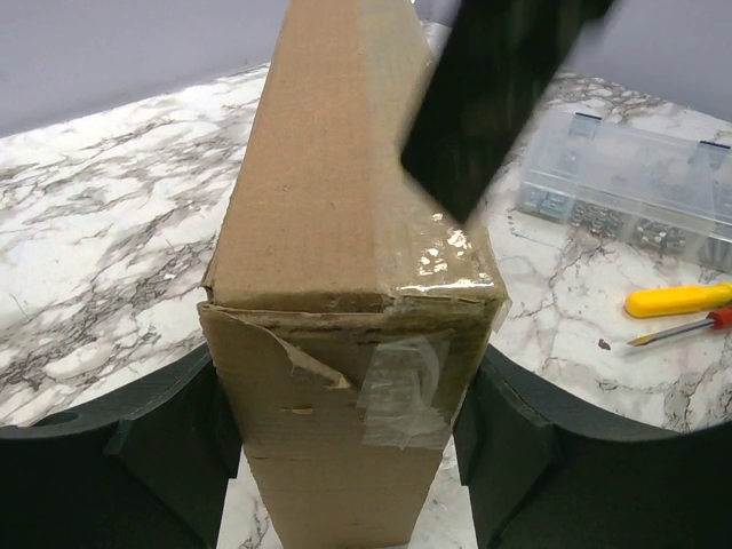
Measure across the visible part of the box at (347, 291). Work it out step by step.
True size ≈ 17.9 cm
Edge pixels: (273, 57), (418, 512)
Size in the image = √((418 - 273)² + (512 - 57)²) = 478 px
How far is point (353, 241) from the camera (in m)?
0.100
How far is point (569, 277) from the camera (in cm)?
35.6
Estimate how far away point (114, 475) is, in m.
0.066
